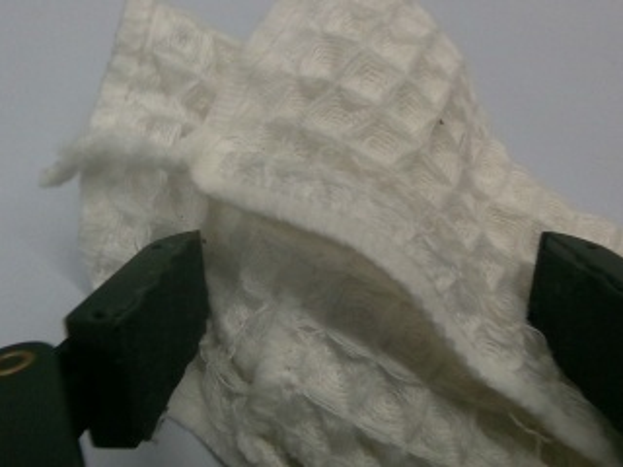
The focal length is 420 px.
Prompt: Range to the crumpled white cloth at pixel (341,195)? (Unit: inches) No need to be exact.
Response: 3 inches from the camera.

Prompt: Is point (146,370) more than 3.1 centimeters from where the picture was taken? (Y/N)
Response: Y.

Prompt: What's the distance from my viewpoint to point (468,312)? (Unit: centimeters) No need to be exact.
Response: It's 8 centimeters away.

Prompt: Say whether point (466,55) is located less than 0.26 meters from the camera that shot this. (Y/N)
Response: Y.

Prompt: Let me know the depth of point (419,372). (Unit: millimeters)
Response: The depth is 78 millimeters.

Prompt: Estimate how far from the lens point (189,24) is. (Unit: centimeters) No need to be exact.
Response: That's 9 centimeters.

